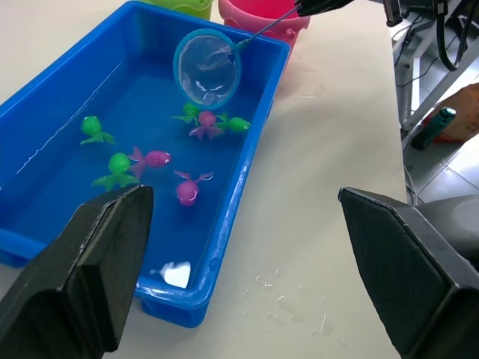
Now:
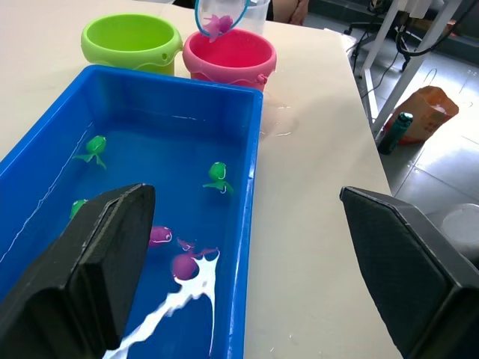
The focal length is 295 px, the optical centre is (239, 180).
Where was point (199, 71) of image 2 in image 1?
[230, 18]
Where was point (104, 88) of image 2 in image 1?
[139, 26]
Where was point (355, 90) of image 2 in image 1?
[391, 66]
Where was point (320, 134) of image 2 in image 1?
[344, 103]
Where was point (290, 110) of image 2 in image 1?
[319, 76]
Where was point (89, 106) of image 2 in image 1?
[123, 40]
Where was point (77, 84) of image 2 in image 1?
[115, 16]
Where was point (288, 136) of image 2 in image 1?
[311, 99]
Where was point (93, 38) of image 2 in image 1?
out of view
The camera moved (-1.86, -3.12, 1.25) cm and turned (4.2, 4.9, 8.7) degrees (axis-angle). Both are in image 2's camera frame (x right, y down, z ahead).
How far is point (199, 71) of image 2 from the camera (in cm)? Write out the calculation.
In image 1: (230, 18)
Lens distortion: small
Without the rotation = (230, 18) rotated by (-4.2, -4.9, -8.7) degrees = (183, 49)
Disparity in y = 49 - 71 = -22 px
Pixels from centre = 49 - 180 = -131 px
Depth = (focal length * move down - pixels from centre * move ahead) / disparity = (295 * (-3.12) - (-131) * 1.25) / (-22) = (-920.4 - (-163.75)) / (-22) = -756.65 / (-22) = 34.4 cm
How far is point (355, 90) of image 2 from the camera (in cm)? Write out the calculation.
In image 1: (391, 66)
Lens distortion: small
Without the rotation = (391, 66) rotated by (-4.2, -4.9, -8.7) degrees = (341, 75)
Disparity in y = 75 - 90 = -15 px
Pixels from centre = 75 - 180 = -105 px
Depth = (focal length * move down - pixels from centre * move ahead) / disparity = (295 * (-3.12) - (-105) * 1.25) / (-15) = (-920.4 - (-131.25)) / (-15) = -789.15 / (-15) = 52.6 cm
